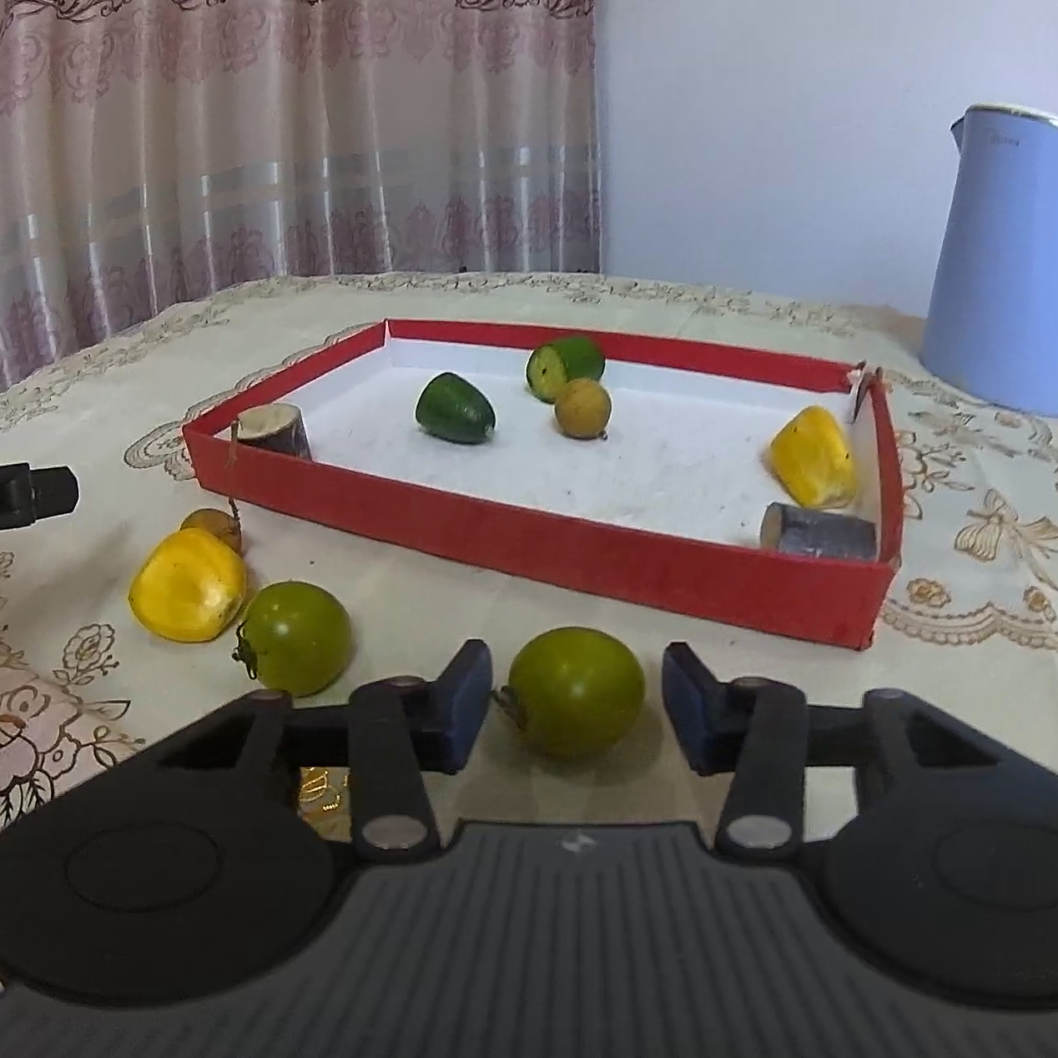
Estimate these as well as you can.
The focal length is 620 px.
Q1. Would cropping away the left half of this picture keep the yellow fruit at column 811, row 460 in view?
A1. Yes

Q2. Does nudging the blue kettle toward the right edge of the picture mean closing in on the yellow fruit at column 811, row 460 sideways?
A2. No

Q3. Moving the center of a region of interest from the small yellow-brown round fruit at column 584, row 408 over to the blue kettle, is the horizontal move to the right or left?
A3. Right

